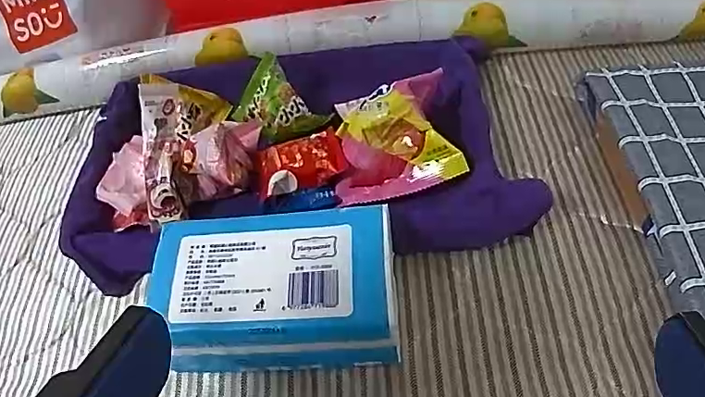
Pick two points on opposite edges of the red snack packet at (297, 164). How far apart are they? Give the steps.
Actual span ≈ 6.7 cm
Opposite edges: (258, 177), (342, 151)
Apparent span = sqrt((342 - 258)^2 + (177 - 151)^2) = 88 px
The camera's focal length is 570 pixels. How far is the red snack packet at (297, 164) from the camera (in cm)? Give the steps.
Distance from the camera = focal length * actual span / apparent span = 570 * 6.7 / 88 = 43.4 cm
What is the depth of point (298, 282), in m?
0.324
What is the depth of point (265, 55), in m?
0.477
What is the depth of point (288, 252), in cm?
33.9
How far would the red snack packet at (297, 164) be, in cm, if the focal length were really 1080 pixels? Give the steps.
Distance from the camera = focal length * actual span / apparent span = 1080 * 6.7 / 88 = 82.2 cm
